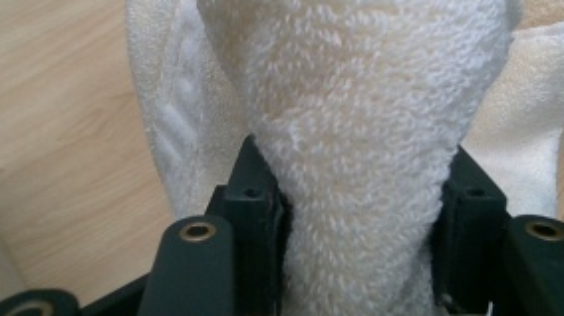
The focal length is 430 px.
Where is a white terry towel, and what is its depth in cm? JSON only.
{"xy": [356, 2], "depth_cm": 7.6}
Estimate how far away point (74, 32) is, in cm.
34.8
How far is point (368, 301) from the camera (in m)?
0.075
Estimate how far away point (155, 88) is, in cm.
15.3
